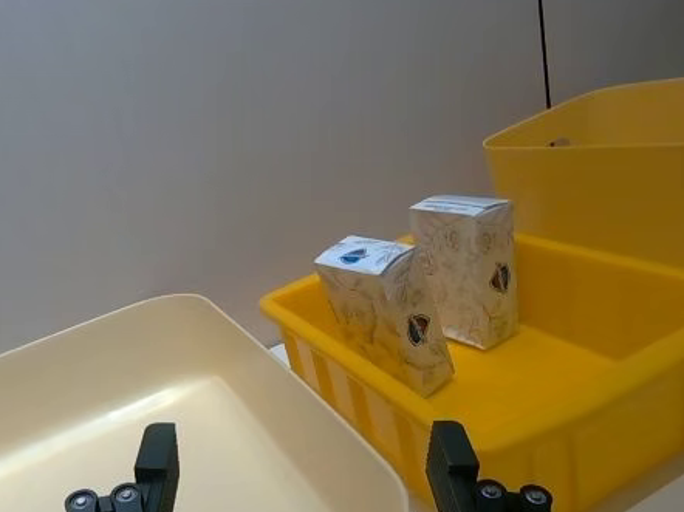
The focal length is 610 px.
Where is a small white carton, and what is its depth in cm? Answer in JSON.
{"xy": [383, 305], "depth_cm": 35.5}
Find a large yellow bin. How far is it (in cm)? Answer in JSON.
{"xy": [658, 170], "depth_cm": 38.1}
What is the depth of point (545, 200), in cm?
46.0
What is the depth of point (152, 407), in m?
0.47
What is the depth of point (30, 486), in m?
0.42
